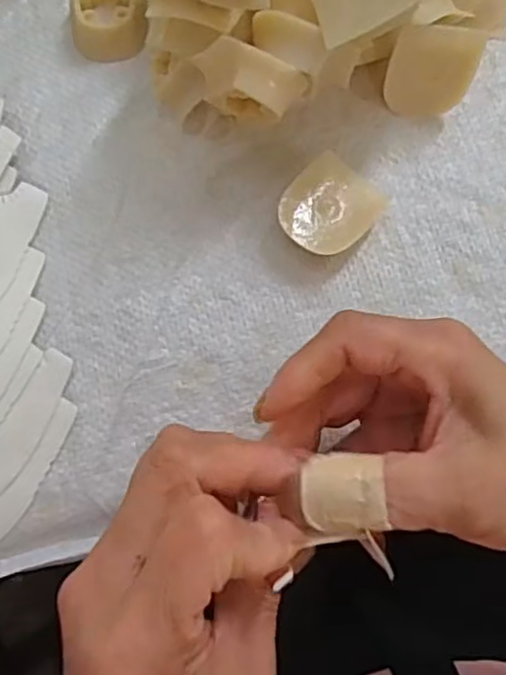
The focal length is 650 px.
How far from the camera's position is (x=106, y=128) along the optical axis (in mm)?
313

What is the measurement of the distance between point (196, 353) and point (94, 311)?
2.00 inches

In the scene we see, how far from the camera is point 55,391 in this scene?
28.9 centimetres

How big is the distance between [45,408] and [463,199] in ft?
0.709

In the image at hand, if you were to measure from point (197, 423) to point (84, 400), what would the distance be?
51mm

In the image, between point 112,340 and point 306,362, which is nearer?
point 306,362

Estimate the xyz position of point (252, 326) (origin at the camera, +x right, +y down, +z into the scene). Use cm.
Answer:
(0.0, -0.5, 29.8)

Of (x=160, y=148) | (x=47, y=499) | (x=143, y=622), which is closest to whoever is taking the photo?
(x=143, y=622)

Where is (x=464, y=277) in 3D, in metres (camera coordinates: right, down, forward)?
(0.098, -0.028, 0.306)

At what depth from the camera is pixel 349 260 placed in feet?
1.005

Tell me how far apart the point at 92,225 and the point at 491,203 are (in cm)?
19.0

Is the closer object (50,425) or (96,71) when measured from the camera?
(50,425)

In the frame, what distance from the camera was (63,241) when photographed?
303 millimetres

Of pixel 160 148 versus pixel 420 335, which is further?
pixel 160 148

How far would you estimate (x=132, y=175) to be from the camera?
1.012ft

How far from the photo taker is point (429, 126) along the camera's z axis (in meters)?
0.317

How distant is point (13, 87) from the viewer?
317mm

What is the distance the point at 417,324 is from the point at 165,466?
0.089m

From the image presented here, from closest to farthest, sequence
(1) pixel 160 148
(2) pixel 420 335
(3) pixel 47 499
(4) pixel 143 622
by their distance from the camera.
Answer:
(4) pixel 143 622 → (2) pixel 420 335 → (3) pixel 47 499 → (1) pixel 160 148

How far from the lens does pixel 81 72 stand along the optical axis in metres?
0.318

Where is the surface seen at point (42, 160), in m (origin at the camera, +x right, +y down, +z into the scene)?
(-0.102, -0.086, 0.310)

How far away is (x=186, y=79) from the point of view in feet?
0.928

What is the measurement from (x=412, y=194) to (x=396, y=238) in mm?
24
